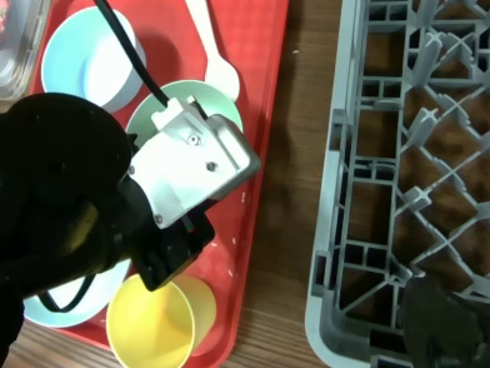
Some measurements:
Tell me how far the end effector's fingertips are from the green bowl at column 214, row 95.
309 mm

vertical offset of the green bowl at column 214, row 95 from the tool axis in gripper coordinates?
47 mm down

